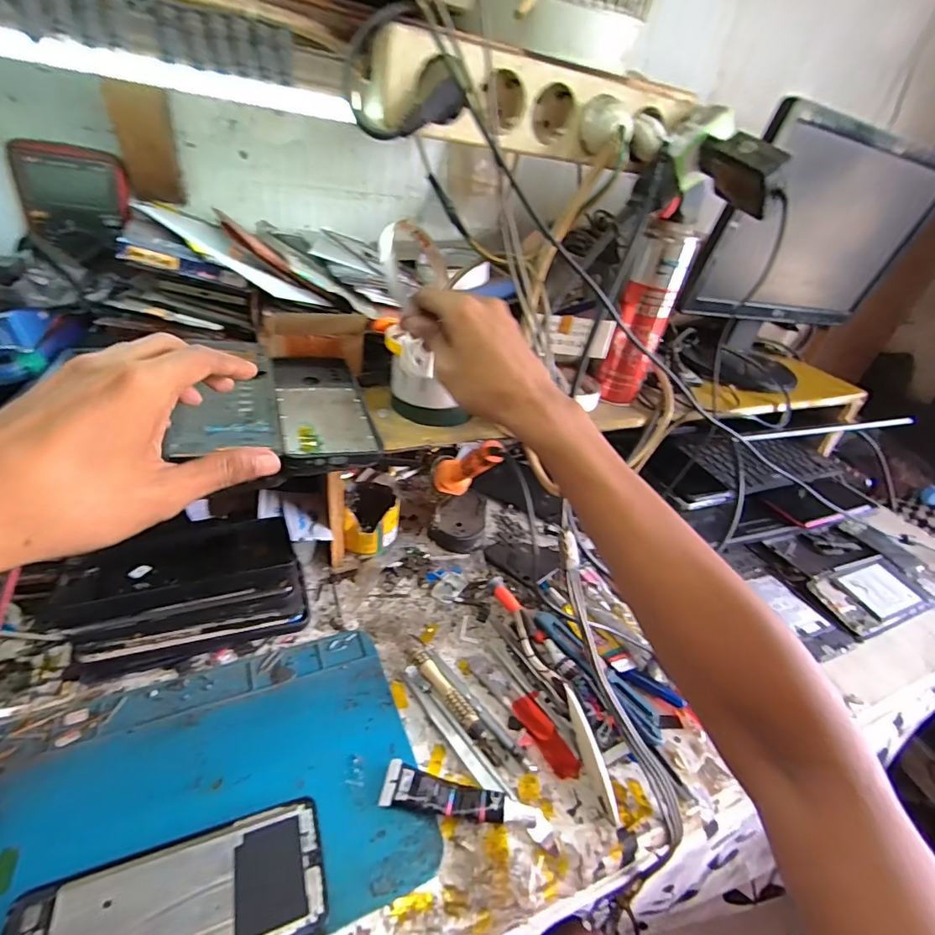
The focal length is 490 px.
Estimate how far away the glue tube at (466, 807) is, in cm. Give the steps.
Opposite edges: (383, 784), (552, 827)
Actual size parallel to the image plane ≈ 12.1 cm
Apparent size = √((552 - 383)² + (827 - 784)²) = 174 px
Depth = focal length × actual size / apparent size = 490 × 12.1 / 174 = 34.1 cm
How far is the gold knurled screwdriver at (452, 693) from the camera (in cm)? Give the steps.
Opposite edges: (408, 649), (500, 762)
Actual size parallel to the image plane ≈ 12.1 cm
Apparent size = √((500 - 408)² + (762 - 649)²) = 146 px
Depth = focal length × actual size / apparent size = 490 × 12.1 / 146 = 40.6 cm
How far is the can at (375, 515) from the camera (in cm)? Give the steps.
Opposite edges: (371, 481), (371, 556)
Actual size parallel to the image plane ≈ 8.3 cm
Apparent size = 556 - 481 = 75 px
Depth = focal length × actual size / apparent size = 490 × 8.3 / 75 = 54.2 cm
